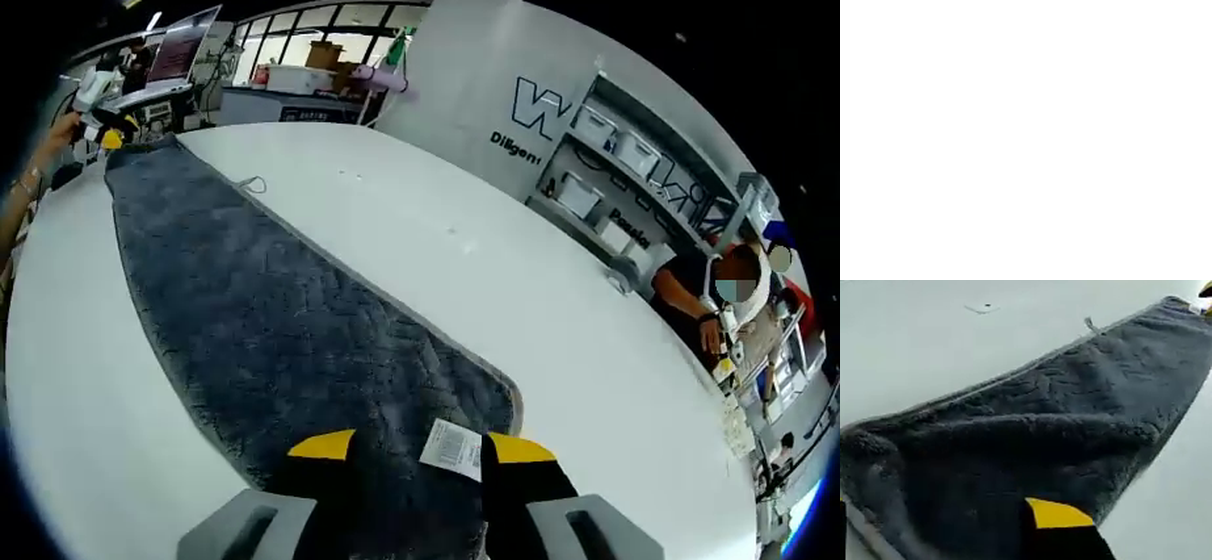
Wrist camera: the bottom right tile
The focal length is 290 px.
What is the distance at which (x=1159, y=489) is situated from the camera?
21.2cm

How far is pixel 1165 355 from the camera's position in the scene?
0.360m

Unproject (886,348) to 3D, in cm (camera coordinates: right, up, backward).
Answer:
(-19.0, 9.7, -35.1)

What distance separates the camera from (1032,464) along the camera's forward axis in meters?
0.201

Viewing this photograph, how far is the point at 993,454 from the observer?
0.661ft

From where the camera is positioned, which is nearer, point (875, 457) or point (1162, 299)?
point (875, 457)

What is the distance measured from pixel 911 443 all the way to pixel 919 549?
91 millimetres

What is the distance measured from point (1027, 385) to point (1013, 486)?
113 millimetres

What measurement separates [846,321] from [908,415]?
1.201ft

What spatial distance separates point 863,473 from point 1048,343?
296 millimetres

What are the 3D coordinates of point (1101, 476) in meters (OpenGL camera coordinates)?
(0.054, -0.039, -0.192)

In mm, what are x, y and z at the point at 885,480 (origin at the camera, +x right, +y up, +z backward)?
(-88, -42, -168)

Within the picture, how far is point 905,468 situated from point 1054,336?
0.968 feet

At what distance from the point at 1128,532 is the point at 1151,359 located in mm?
238

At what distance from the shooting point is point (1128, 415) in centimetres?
22.8

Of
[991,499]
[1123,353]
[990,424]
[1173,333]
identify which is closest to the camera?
[991,499]

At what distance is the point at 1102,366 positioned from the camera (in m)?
0.307

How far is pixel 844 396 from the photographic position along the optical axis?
0.872ft

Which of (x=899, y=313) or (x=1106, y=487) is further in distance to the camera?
(x=899, y=313)

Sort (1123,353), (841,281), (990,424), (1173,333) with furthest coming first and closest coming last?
(841,281), (1173,333), (1123,353), (990,424)

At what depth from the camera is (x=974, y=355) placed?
349 mm

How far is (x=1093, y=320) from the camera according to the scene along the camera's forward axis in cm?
46.1
